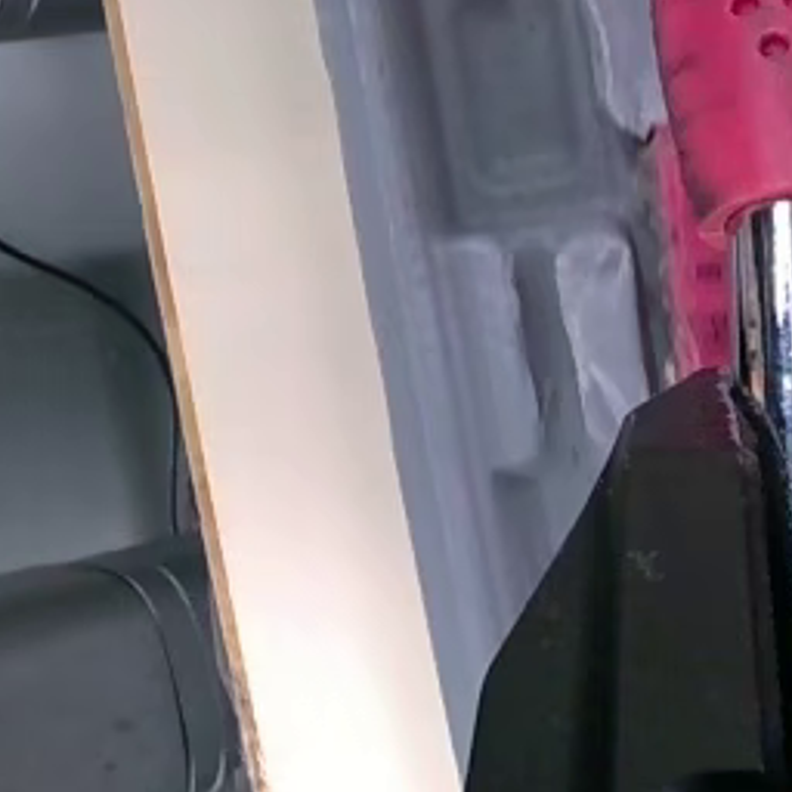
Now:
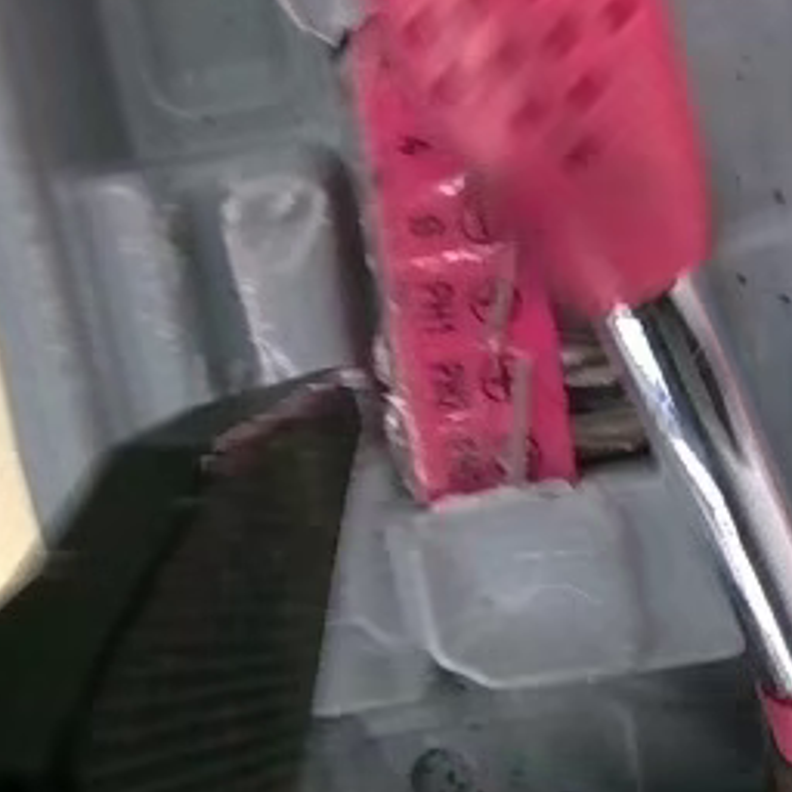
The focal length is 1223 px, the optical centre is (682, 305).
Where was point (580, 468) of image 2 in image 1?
out of view
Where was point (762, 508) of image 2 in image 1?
out of view
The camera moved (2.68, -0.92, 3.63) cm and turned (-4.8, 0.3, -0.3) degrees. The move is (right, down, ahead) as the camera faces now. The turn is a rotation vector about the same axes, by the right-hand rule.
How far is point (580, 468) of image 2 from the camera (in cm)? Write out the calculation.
Same point in image 1: out of view, so can't triangulate
Depth ≈ 12.1 cm
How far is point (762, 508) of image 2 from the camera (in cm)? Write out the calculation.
Same point in image 1: out of view, so can't triangulate
Depth ≈ 11.3 cm
